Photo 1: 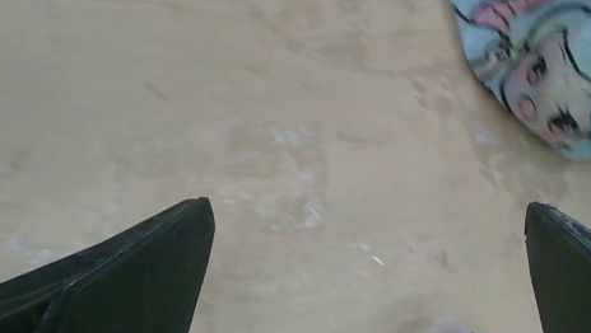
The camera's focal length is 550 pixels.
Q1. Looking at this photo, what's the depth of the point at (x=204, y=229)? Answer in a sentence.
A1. The camera sees the point at (x=204, y=229) at a depth of 15.0 cm.

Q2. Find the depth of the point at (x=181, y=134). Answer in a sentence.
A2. The camera sees the point at (x=181, y=134) at a depth of 38.6 cm.

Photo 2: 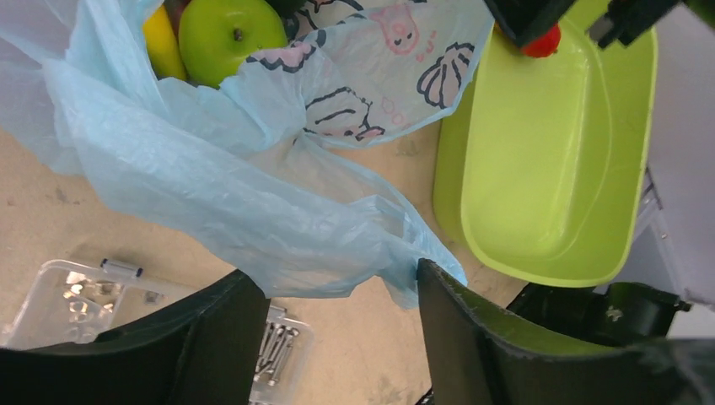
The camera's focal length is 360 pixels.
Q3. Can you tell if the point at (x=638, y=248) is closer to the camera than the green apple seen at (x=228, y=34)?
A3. No.

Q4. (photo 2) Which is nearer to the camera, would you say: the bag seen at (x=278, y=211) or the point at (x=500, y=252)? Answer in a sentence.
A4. Out of the bag seen at (x=278, y=211) and the point at (x=500, y=252), closest to the camera is the bag seen at (x=278, y=211).

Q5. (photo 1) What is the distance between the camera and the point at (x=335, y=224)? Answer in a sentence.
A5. The estimated depth of the point at (x=335, y=224) from the camera is 39.5 cm.

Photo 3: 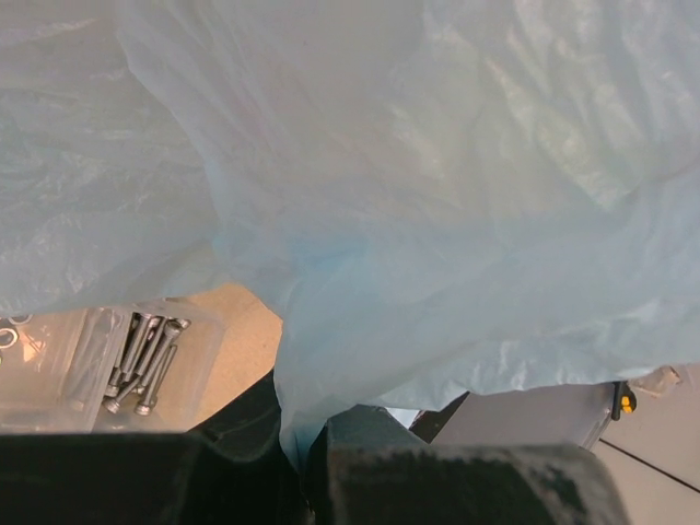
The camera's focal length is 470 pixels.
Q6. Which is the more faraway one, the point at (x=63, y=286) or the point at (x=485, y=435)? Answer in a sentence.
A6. Between the point at (x=63, y=286) and the point at (x=485, y=435), the one lying at greater depth is the point at (x=485, y=435).

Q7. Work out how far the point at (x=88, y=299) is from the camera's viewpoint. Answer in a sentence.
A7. The image puts the point at (x=88, y=299) at a depth of 19.1 cm.

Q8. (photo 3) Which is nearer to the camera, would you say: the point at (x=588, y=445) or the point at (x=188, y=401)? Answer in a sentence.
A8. Of the point at (x=588, y=445) and the point at (x=188, y=401), the lower depth value goes to the point at (x=188, y=401).

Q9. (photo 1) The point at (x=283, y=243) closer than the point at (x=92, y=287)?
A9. No.

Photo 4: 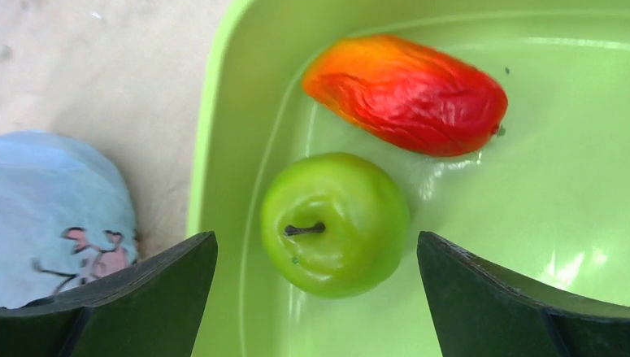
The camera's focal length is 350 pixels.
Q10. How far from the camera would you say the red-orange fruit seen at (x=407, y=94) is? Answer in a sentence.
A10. By my estimate, the red-orange fruit seen at (x=407, y=94) is 17.4 cm from the camera.

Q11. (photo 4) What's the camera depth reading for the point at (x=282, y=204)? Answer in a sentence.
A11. The camera is separated from the point at (x=282, y=204) by 18.3 cm.

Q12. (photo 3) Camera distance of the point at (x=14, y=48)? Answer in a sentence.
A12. By my estimate, the point at (x=14, y=48) is 15.9 cm from the camera.

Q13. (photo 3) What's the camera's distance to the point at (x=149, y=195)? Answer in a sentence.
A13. The point at (x=149, y=195) has a depth from the camera of 17.6 cm.

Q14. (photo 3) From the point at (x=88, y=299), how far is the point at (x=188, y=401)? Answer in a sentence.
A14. The distance separating the point at (x=88, y=299) and the point at (x=188, y=401) is roughly 9.3 cm.

